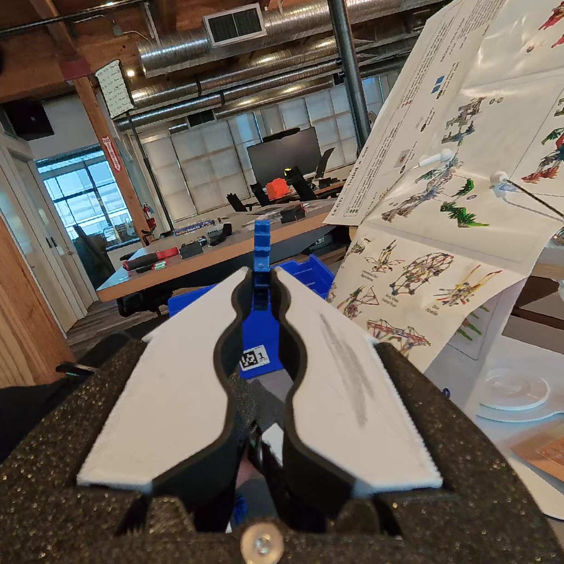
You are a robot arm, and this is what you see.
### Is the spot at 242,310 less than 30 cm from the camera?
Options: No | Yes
Yes

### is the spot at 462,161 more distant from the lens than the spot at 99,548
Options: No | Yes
Yes

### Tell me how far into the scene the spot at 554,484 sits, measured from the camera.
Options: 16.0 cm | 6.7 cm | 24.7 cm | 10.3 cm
24.7 cm

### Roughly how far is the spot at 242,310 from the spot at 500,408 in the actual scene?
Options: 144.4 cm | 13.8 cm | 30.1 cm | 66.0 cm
30.1 cm

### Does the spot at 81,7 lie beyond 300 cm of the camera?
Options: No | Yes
Yes

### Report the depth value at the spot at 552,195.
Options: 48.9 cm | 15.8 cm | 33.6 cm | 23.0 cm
23.0 cm

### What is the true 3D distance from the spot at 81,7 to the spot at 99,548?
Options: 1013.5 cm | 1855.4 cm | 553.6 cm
553.6 cm

